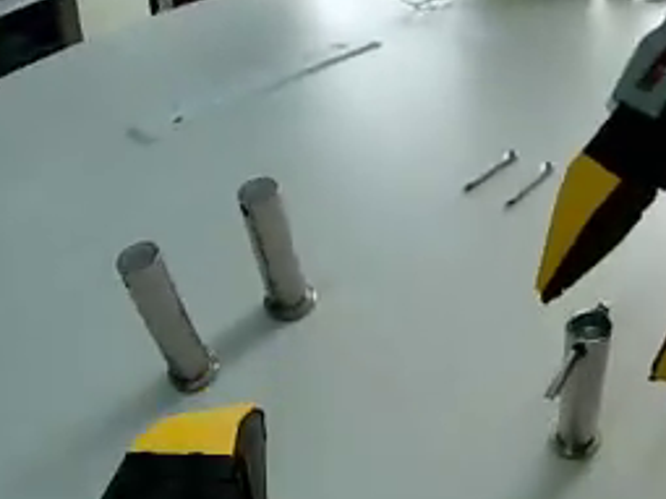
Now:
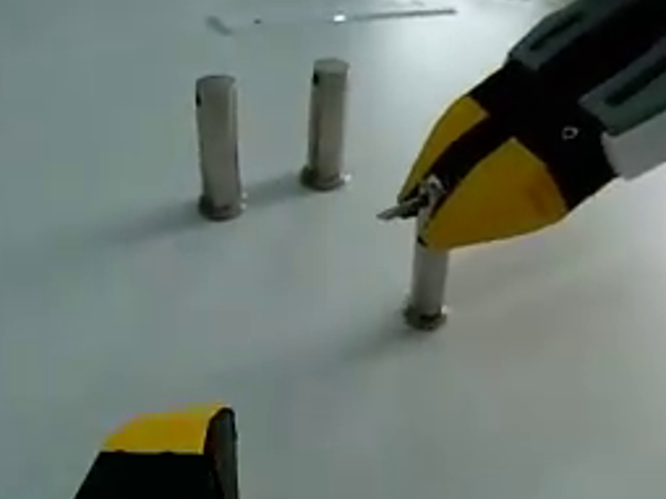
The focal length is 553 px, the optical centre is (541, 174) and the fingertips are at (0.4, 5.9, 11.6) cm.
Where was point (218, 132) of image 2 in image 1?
[156, 301]
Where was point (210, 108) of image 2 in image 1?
[142, 287]
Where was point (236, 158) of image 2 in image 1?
[186, 318]
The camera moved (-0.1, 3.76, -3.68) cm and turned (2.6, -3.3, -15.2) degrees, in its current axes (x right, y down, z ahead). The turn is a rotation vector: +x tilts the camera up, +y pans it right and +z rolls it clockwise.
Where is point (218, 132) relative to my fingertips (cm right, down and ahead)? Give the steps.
Match in image 1: (156, 301)
Lens distortion: too large to triangulate
Depth by eye ≈ 21.1 cm
Right of the camera ≈ -14.1 cm
Down from the camera ≈ -1.8 cm
From the fingertips = (right, down, depth) - fingertips = (-14.1, -1.8, 21.1) - (0.4, 5.9, 11.6) = (-14.5, -7.7, 9.5) cm
Between the fingers? no
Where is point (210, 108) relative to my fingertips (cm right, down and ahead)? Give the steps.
Match in image 1: (142, 287)
Lens distortion: too large to triangulate
Depth by eye ≈ 20.4 cm
Right of the camera ≈ -14.1 cm
Down from the camera ≈ -2.8 cm
From the fingertips = (right, down, depth) - fingertips = (-14.1, -2.8, 20.4) - (0.4, 5.9, 11.6) = (-14.5, -8.7, 8.8) cm
Between the fingers? no
